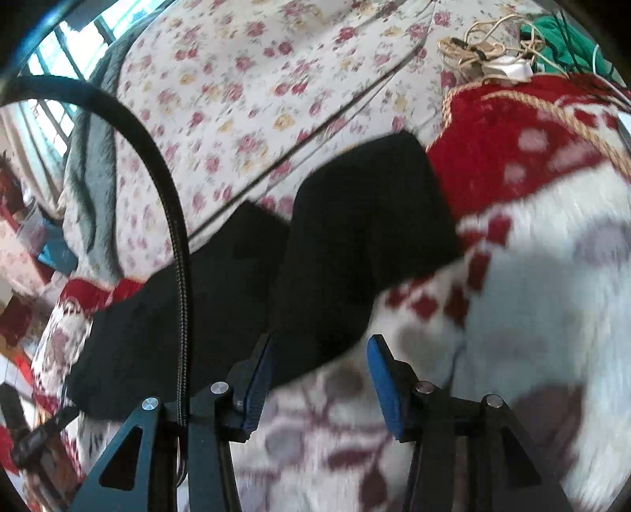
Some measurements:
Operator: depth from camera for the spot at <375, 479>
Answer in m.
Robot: Approximately 0.101 m.
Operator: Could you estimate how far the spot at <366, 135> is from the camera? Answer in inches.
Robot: Around 8.8 in.
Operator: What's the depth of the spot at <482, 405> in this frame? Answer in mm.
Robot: The depth is 62 mm.
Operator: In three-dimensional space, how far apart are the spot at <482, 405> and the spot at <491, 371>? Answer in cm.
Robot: Straight line: 4.9 cm.
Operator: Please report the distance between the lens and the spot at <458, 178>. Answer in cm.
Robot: 15.2 cm or so.
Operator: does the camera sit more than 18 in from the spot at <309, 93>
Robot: No.
